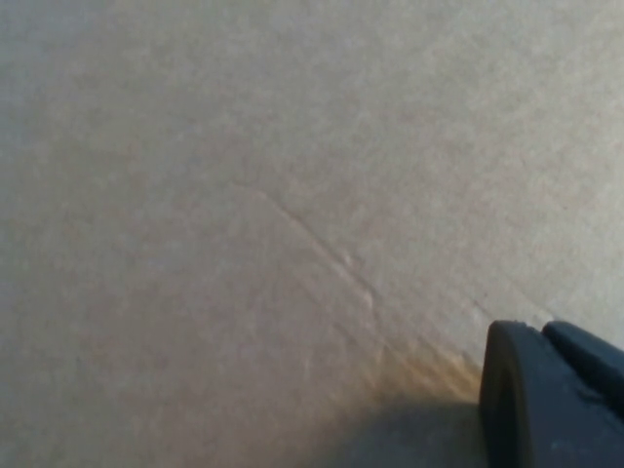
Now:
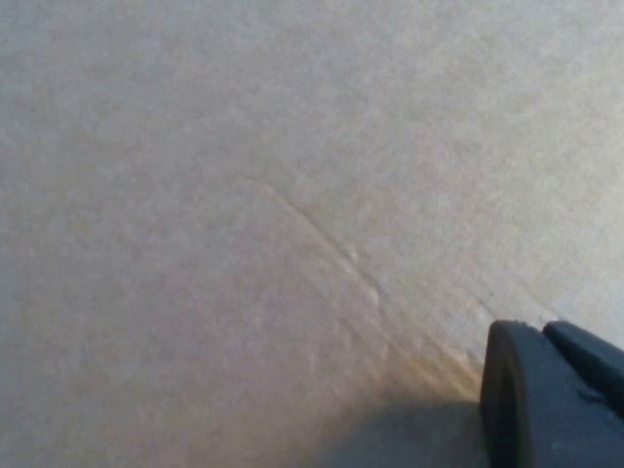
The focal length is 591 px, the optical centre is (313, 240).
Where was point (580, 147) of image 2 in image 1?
[574, 145]
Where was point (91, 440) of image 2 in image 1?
[87, 450]
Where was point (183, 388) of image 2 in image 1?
[178, 396]
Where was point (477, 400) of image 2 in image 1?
[474, 402]
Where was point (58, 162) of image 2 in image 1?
[50, 173]
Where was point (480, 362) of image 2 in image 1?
[476, 363]
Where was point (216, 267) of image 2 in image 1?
[210, 274]
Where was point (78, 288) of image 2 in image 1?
[72, 298]
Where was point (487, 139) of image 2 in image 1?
[480, 139]
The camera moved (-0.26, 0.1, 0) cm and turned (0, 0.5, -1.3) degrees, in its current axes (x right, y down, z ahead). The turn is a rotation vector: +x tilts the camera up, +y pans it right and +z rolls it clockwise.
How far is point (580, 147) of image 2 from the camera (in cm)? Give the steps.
Match in image 1: (574, 145)
Lens distortion: small
Corrected for the turn = (574, 145) rotated by (0, -0.5, 1.3) degrees = (570, 151)
Disparity in x = 570 - 580 = -10 px
Pixels from centre = 570 - 313 = 257 px
Depth = (focal length * move right - pixels from centre * move ahead) / disparity = (591 * (-0.26) - 257 * 0) / (-10) = (-153.66 - 0) / (-10) = -153.66 / (-10) = 15.4 cm
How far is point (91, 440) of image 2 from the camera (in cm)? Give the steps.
Match in image 1: (87, 450)
Lens distortion: small
Corrected for the turn = (87, 450) rotated by (0, -0.5, 1.3) degrees = (76, 445)
Disparity in x = 76 - 91 = -15 px
Pixels from centre = 76 - 313 = -237 px
Depth = (focal length * move right - pixels from centre * move ahead) / disparity = (591 * (-0.26) - (-237) * 0) / (-15) = (-153.66 - 0) / (-15) = -153.66 / (-15) = 10.2 cm
